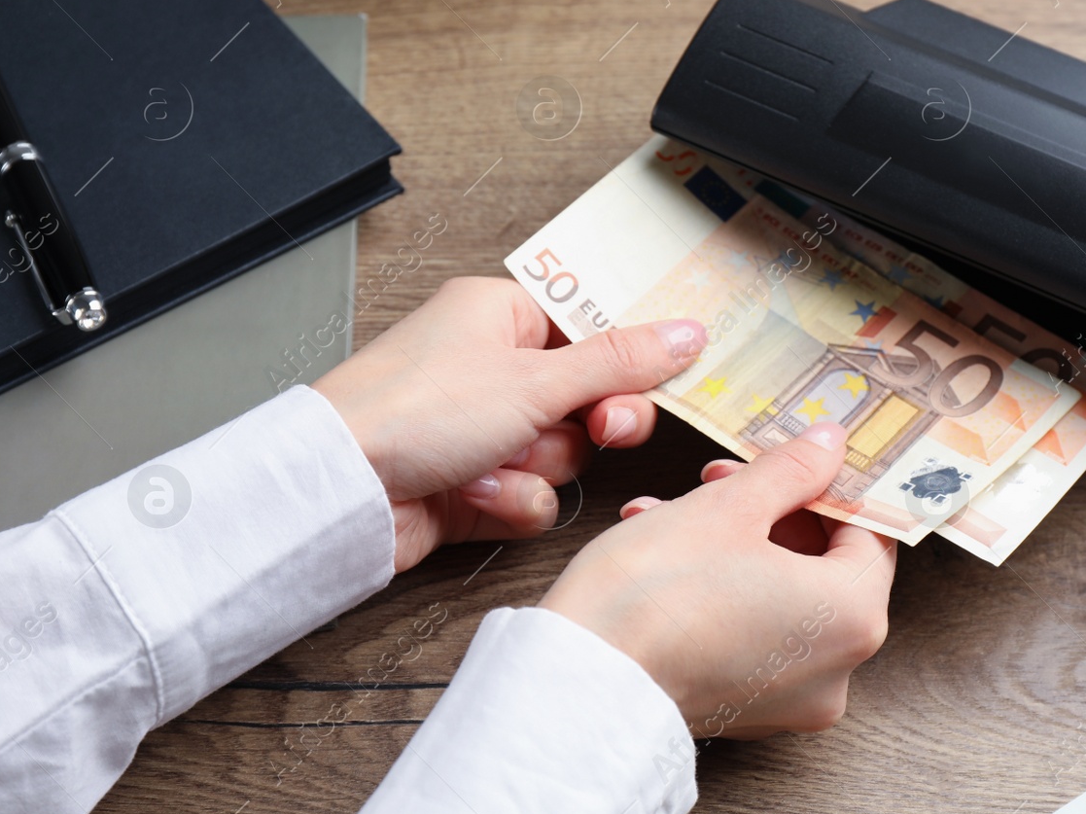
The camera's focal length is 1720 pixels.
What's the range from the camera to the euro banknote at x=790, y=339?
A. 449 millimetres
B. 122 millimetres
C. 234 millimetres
A
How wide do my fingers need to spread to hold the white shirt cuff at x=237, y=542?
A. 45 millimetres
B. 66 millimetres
B
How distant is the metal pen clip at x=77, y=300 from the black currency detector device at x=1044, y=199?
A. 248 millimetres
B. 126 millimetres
A
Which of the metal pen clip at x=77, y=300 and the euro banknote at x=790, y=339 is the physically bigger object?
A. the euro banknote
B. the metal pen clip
A
